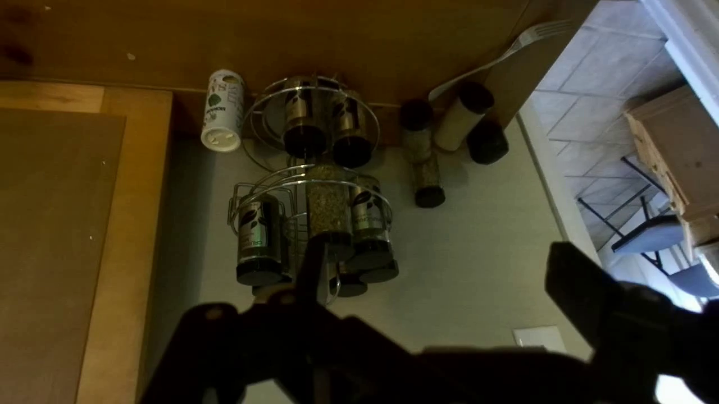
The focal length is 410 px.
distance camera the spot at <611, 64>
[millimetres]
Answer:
I'd say 1664mm.
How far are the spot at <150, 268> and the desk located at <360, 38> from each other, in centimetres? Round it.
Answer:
Around 32cm.
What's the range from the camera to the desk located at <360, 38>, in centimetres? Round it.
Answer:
Maybe 45cm.
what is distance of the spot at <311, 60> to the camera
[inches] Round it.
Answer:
It's roughly 19in from the lens.
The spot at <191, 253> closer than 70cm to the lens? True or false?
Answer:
True.
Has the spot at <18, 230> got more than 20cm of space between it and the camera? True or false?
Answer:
True.
